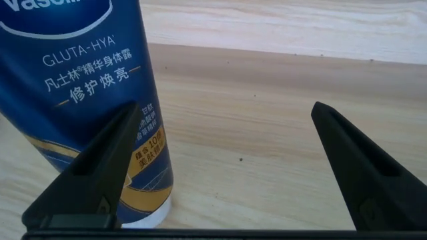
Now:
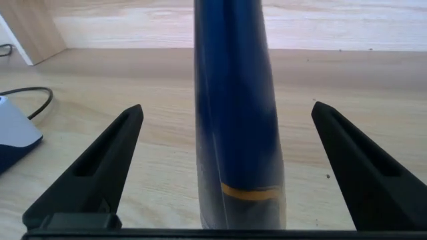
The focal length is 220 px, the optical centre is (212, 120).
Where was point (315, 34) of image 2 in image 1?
[272, 38]
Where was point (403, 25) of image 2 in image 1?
[348, 35]
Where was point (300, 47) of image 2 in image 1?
[259, 49]
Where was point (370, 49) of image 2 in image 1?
[321, 55]
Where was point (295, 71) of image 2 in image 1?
[247, 69]
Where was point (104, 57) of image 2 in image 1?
hidden
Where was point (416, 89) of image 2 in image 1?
[345, 91]
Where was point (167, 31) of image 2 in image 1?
hidden
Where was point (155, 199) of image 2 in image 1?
hidden
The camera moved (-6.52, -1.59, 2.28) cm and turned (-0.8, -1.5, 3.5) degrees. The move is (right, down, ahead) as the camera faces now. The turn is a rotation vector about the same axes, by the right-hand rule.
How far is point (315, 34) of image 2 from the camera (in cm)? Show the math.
Match in image 1: (272, 38)
Lens distortion: small
Corrected for the turn = (272, 38) rotated by (0.8, 1.5, -3.5) degrees = (273, 30)
Parallax in x = 273 - 315 = -42 px
Pixels from centre = 273 - 212 = 61 px
Depth = (focal length · move right - pixels from centre · move ahead) / parallax = (220 · (-6.52) - 61 · 2.28) / (-42) = (-1434.4 - 139.08) / (-42) = -1573.48 / (-42) = 37.5 cm
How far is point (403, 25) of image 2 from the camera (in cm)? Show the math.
Match in image 1: (348, 35)
Lens distortion: small
Corrected for the turn = (348, 35) rotated by (0.8, 1.5, -3.5) degrees = (351, 21)
Parallax in x = 351 - 403 = -52 px
Pixels from centre = 351 - 212 = 139 px
Depth = (focal length · move right - pixels from centre · move ahead) / parallax = (220 · (-6.52) - 139 · 2.28) / (-52) = (-1434.4 - 316.92) / (-52) = -1751.32 / (-52) = 33.7 cm
